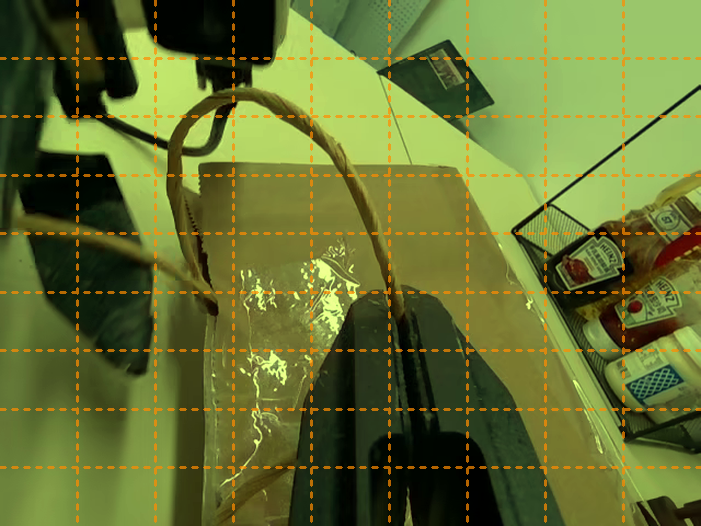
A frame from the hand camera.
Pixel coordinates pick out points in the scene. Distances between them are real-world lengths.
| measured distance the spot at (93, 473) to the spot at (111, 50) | 13 centimetres. |
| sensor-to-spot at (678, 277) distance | 47 centimetres. |
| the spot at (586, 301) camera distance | 52 centimetres. |
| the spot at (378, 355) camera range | 7 centimetres. |
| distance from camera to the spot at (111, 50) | 12 centimetres. |
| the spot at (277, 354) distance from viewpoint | 13 centimetres. |
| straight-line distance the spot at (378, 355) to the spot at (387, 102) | 59 centimetres. |
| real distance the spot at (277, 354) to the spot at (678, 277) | 51 centimetres. |
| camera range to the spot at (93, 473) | 15 centimetres. |
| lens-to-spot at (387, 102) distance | 60 centimetres. |
